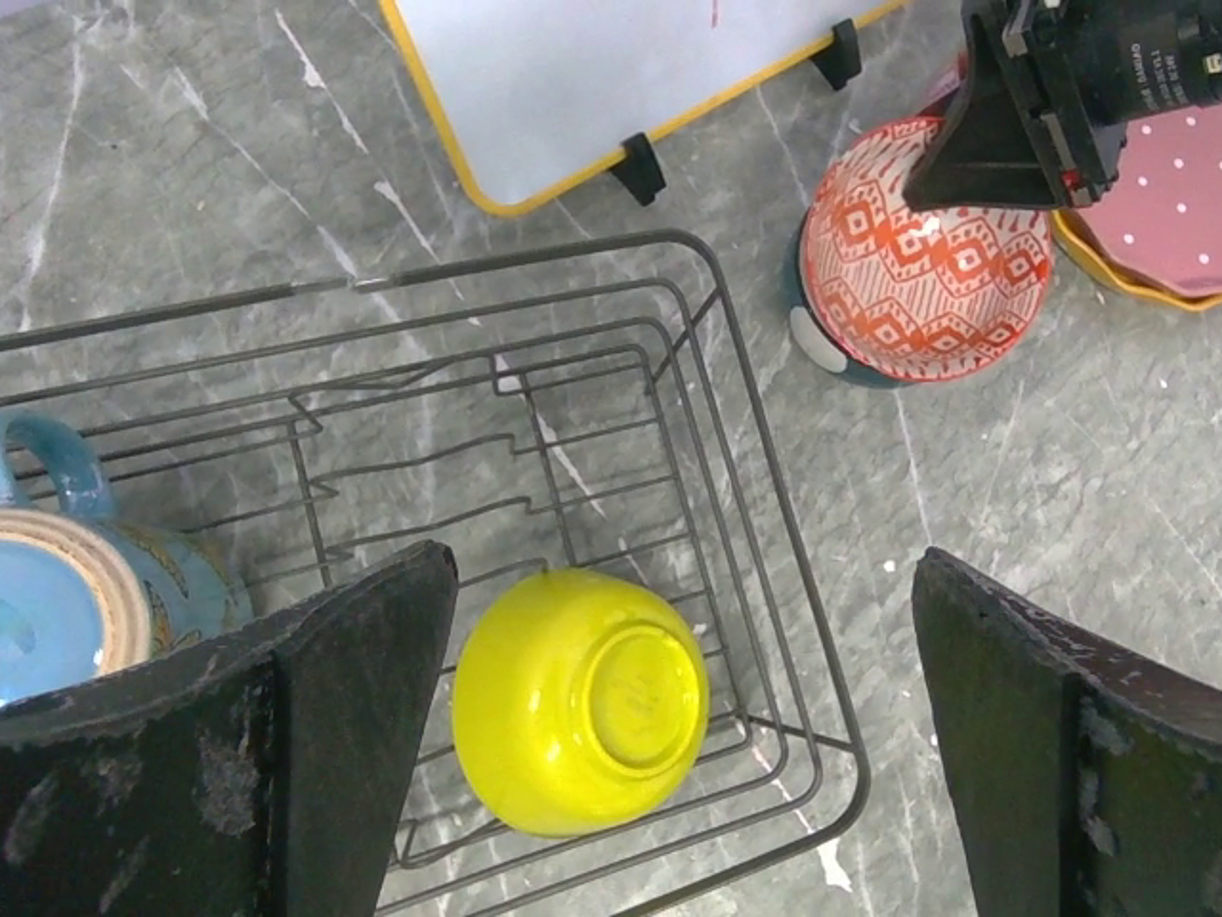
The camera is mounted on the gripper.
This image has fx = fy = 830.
The yellow bowl @ 577,688 is roughly 4.0 in across.
The distance between the lens and the mug @ 65,593 is 9.8 in.
The camera is separated from the yellow bowl @ 577,688 by 12.1 in.
